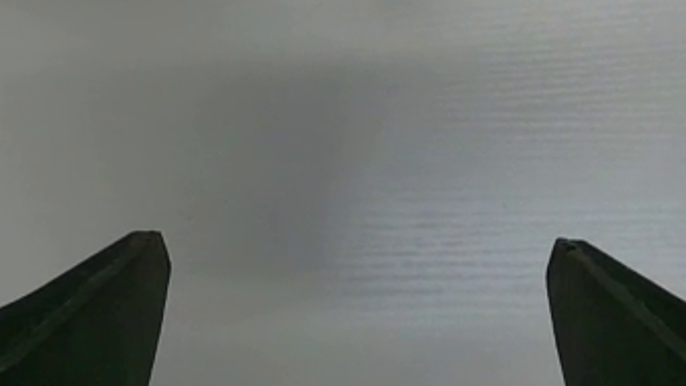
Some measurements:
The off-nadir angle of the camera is 18 deg.
